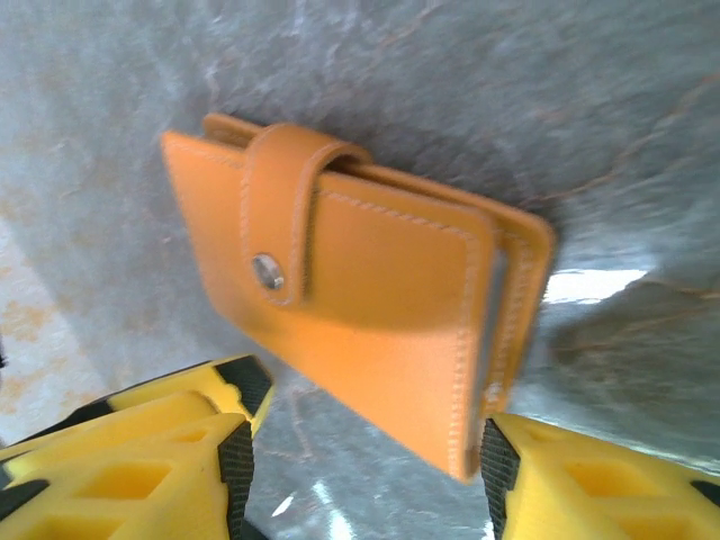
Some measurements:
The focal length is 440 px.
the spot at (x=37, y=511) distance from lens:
56 mm
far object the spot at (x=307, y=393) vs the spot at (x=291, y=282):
the spot at (x=307, y=393)
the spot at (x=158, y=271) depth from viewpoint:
232 mm
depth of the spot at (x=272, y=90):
112 mm
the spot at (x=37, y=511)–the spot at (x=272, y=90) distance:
96 mm
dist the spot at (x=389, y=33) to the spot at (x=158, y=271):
194 mm
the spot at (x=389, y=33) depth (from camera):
83 mm
